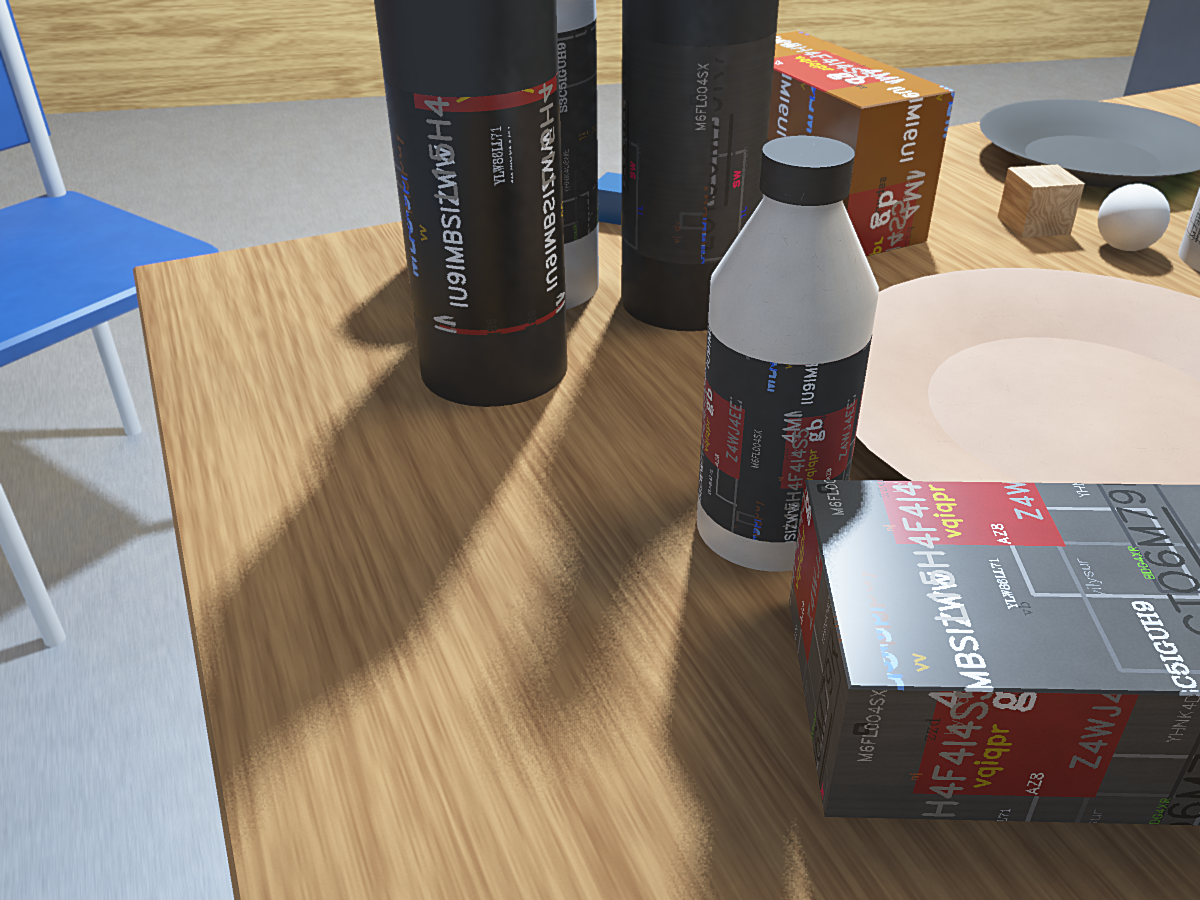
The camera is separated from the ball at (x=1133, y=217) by 62 cm.
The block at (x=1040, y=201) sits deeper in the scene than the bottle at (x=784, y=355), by 30 cm.
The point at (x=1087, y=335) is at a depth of 55 cm.
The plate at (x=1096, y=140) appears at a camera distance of 80 cm.
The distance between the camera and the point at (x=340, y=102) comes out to 354 cm.
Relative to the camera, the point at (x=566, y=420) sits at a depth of 50 cm.
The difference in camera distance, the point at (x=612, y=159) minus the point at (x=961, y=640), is 278 cm.
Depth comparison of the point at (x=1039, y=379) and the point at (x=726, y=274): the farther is the point at (x=1039, y=379).
